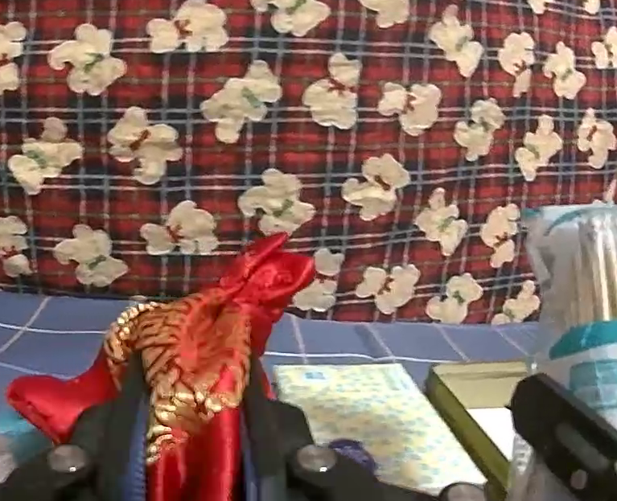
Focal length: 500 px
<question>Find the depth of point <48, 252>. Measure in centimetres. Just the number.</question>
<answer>46.0</answer>
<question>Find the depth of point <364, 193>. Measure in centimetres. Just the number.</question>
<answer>52.2</answer>
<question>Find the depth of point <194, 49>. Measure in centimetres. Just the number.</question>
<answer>43.1</answer>
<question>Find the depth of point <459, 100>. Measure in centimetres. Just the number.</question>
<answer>52.1</answer>
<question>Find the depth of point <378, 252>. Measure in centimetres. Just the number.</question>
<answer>55.1</answer>
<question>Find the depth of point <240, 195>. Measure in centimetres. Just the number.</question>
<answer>48.8</answer>
